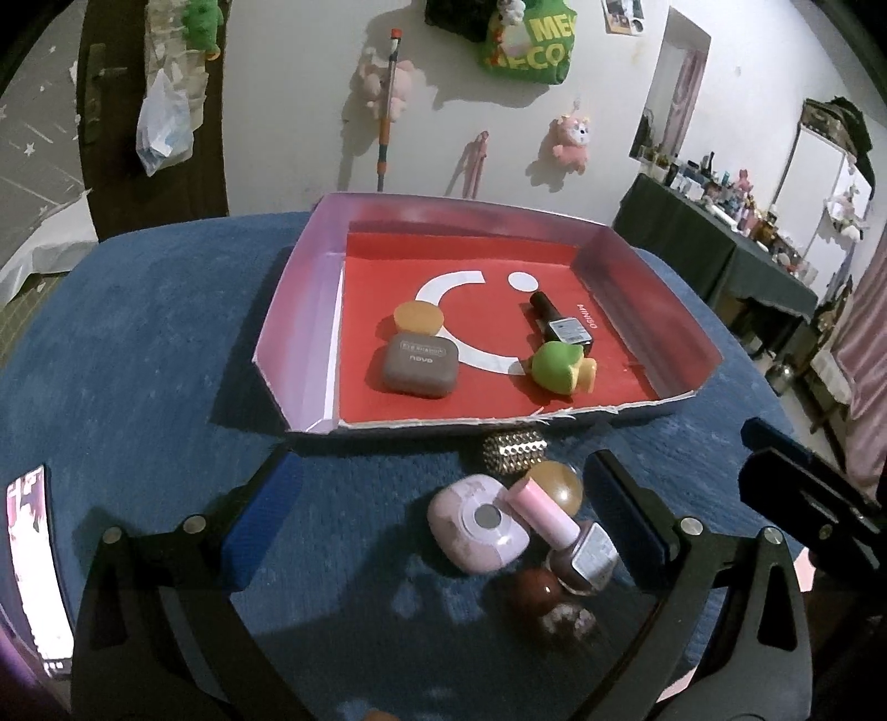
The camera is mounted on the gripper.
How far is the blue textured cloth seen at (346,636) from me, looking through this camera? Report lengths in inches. I'd say 5 inches.
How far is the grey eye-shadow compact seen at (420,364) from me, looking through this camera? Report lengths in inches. I'd say 8 inches.
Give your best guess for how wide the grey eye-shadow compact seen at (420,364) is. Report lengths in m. Somewhere near 0.05 metres.
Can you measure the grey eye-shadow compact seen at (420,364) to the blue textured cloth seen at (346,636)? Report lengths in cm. roughly 16 centimetres
